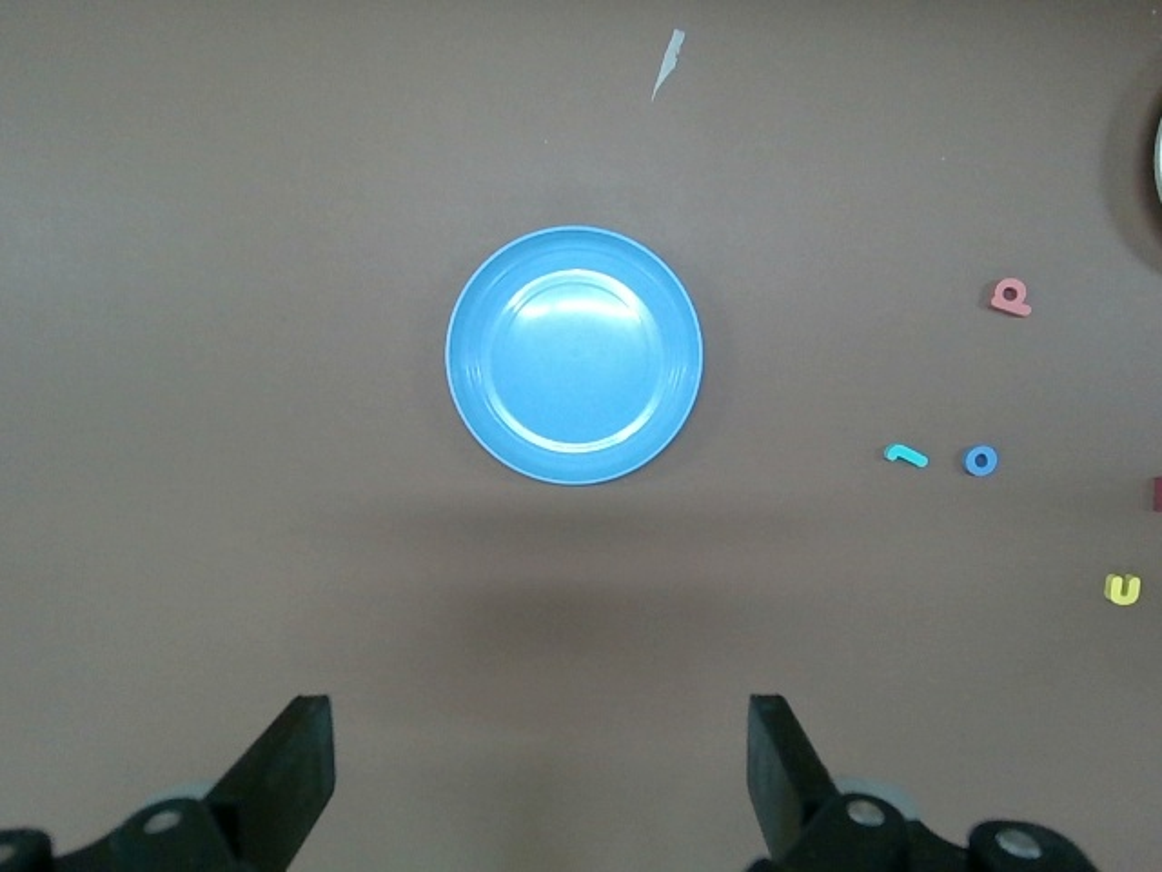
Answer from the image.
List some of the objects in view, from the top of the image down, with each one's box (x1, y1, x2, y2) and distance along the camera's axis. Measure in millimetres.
1. blue plate: [447, 227, 703, 485], 561 mm
2. red plastic piece: [990, 278, 1031, 318], 552 mm
3. cyan plastic piece: [884, 443, 930, 469], 567 mm
4. cyan plastic piece: [964, 445, 999, 478], 568 mm

